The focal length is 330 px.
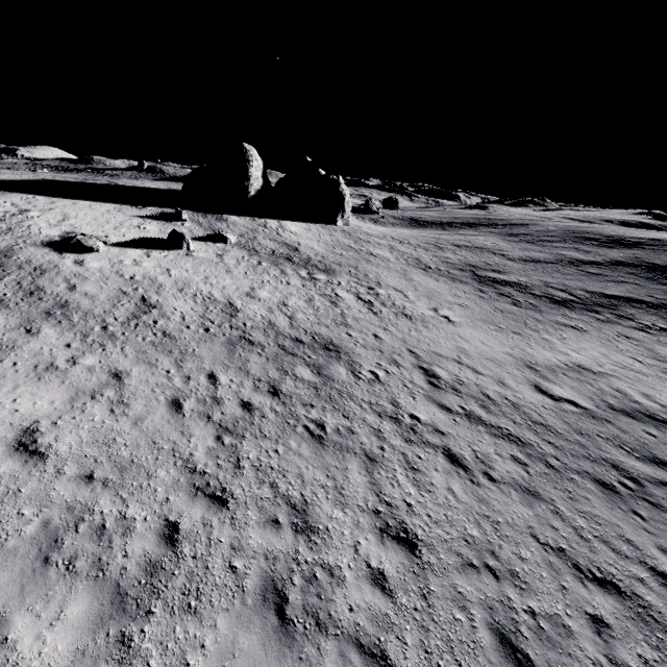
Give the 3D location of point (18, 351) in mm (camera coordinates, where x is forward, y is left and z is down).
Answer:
(10234, 9675, 560)

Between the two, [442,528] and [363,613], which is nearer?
[363,613]

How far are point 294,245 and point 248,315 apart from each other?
16296mm

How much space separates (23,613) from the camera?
505 cm

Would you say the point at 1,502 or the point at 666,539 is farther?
the point at 666,539

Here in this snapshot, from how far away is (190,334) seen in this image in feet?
44.1

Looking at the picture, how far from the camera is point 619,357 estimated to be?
1727cm

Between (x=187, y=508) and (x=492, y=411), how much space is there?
33.1 ft

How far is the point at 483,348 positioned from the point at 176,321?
571 inches

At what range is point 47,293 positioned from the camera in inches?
538

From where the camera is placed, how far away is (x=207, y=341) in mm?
13203

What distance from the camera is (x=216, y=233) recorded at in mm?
27672

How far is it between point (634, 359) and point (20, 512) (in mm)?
24207

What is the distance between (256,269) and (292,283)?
3053 mm

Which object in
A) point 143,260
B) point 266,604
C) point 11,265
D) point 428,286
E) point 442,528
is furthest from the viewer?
point 428,286

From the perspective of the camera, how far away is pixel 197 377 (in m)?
11.0

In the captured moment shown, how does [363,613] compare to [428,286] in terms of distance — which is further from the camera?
[428,286]

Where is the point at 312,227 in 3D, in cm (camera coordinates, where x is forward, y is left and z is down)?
(3881, 249, -1231)

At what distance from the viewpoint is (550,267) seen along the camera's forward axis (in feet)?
115

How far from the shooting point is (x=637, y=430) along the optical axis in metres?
11.8

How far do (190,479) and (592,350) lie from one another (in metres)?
20.1

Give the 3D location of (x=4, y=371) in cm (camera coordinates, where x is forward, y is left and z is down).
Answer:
(940, 927, 107)

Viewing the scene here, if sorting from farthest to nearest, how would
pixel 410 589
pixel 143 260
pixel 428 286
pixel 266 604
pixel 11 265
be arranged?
pixel 428 286 → pixel 143 260 → pixel 11 265 → pixel 410 589 → pixel 266 604
